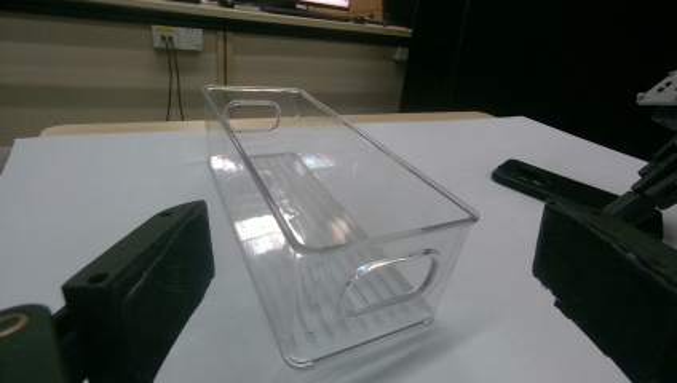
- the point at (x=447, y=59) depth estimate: 1.508 metres
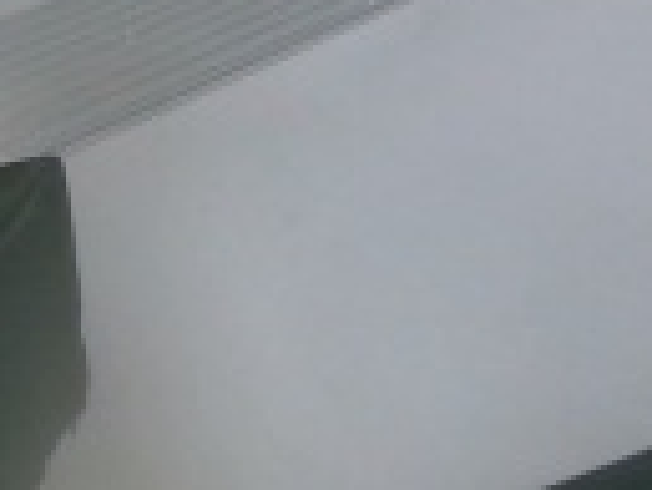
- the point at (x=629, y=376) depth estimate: 0.232 metres
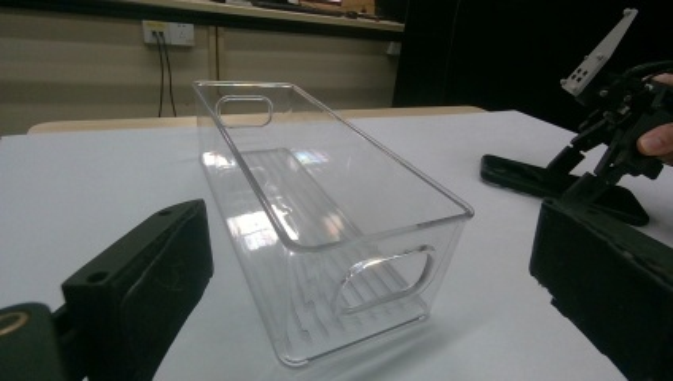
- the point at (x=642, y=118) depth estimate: 0.308 metres
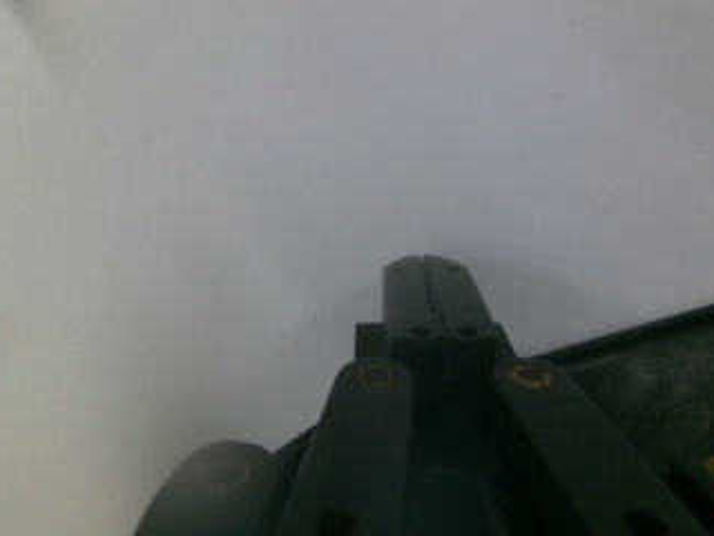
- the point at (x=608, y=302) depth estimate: 0.101 metres
